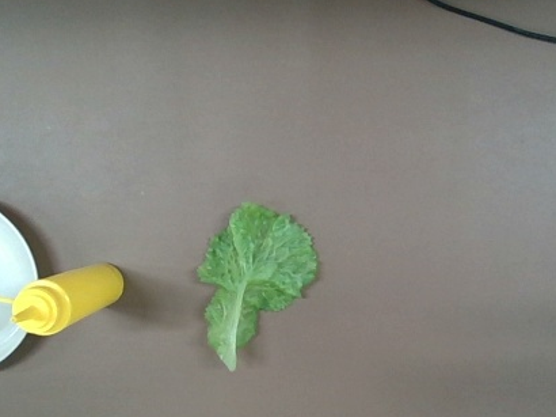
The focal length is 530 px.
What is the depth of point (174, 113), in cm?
56.6
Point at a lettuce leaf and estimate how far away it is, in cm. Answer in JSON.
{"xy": [261, 262], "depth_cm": 55.8}
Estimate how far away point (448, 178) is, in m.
0.568
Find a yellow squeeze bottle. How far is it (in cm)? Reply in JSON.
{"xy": [52, 303], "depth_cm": 42.9}
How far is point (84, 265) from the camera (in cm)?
57.9
